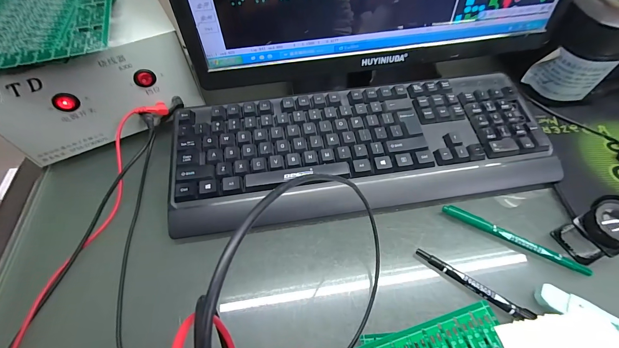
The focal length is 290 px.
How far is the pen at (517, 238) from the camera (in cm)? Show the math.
Opposite edges: (443, 206), (591, 274)
Actual size across the view ≈ 16.5 cm
Apparent size = √((591 − 443)² + (274 − 206)²) = 163 px
Distance from the camera = focal length × actual size ÷ apparent size = 290 × 16.5 ÷ 163 = 29.4 cm
